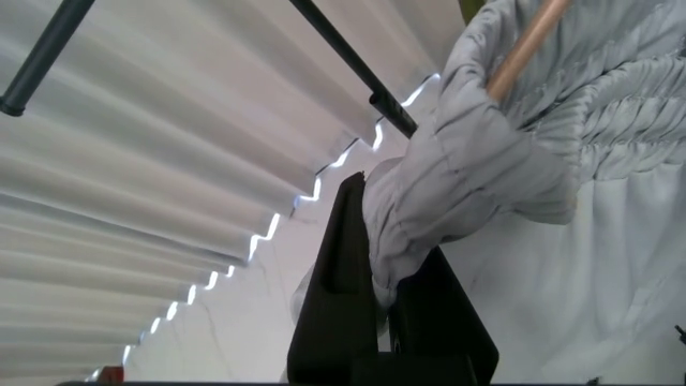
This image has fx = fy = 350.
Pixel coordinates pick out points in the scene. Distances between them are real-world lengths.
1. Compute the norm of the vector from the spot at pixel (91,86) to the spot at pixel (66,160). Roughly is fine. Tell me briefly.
Roughly 0.30 metres.
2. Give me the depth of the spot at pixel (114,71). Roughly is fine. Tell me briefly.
1.04 metres or so.
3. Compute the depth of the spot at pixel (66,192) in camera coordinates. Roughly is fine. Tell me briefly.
1.25 metres, roughly.
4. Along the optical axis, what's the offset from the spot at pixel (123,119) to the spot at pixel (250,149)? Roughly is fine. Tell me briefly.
It's 0.27 metres deeper.
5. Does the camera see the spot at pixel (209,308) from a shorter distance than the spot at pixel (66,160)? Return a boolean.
false
